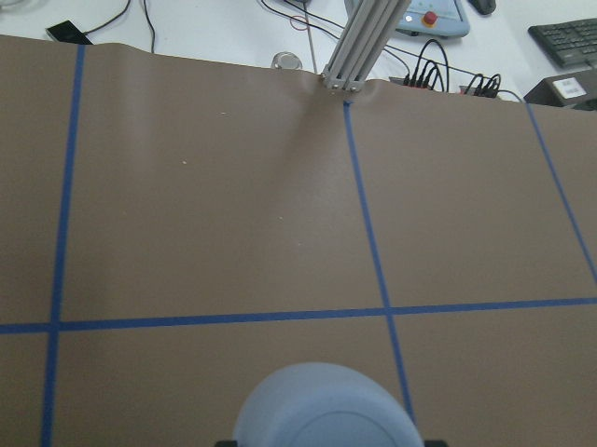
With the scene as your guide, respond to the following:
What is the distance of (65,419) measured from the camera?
0.437m

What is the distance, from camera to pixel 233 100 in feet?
2.159

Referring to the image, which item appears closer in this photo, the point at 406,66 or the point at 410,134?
the point at 410,134

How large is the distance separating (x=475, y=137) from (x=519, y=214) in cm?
15.6

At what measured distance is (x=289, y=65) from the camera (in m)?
0.796

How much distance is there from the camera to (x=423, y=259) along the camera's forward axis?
0.631 metres

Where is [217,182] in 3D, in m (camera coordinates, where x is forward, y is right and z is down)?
(0.593, -0.110, -0.058)

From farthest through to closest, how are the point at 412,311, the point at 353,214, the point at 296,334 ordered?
1. the point at 353,214
2. the point at 412,311
3. the point at 296,334

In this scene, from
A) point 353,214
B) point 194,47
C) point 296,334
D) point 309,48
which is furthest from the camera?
point 309,48

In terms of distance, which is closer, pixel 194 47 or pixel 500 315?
pixel 500 315

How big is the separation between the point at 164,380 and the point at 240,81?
44.7cm

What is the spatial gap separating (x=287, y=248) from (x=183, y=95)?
277 mm

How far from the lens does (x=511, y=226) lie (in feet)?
2.304

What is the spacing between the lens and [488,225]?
0.690m

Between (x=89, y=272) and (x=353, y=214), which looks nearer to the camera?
(x=89, y=272)

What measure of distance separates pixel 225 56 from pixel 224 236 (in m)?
0.432

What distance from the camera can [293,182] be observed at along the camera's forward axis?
0.625 metres

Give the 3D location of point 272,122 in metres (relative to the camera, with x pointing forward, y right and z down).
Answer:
(0.660, -0.039, -0.157)

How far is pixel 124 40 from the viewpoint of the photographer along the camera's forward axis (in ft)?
2.554

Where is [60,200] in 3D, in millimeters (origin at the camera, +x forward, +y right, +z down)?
(526, -290, -30)

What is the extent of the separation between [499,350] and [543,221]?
257 mm

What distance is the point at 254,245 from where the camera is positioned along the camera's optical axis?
0.569 metres

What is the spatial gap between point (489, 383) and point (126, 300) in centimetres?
47.6
